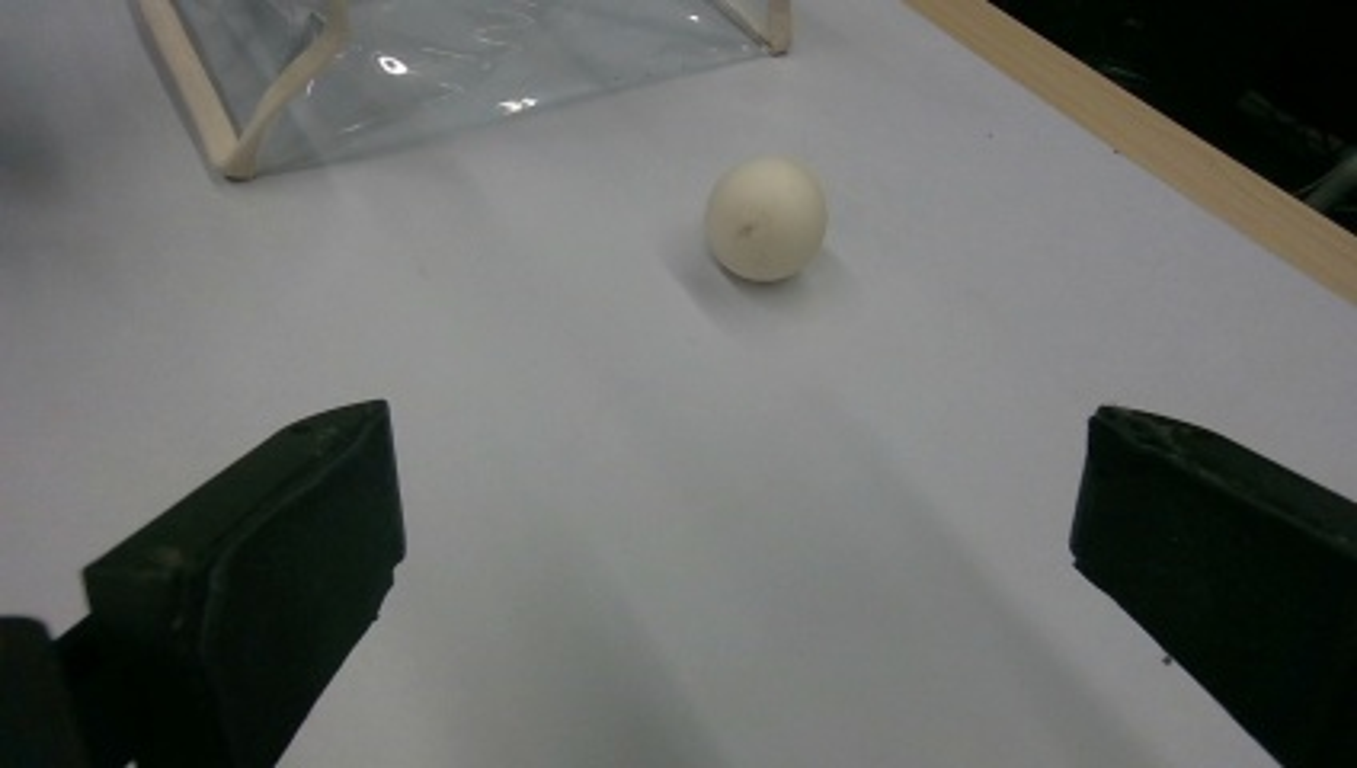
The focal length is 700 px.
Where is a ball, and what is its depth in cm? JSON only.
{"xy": [766, 222], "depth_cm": 21.1}
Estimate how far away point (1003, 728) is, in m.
0.161
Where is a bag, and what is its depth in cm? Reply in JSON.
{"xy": [465, 56], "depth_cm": 30.1}
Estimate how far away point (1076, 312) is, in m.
0.247
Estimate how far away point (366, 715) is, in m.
0.149
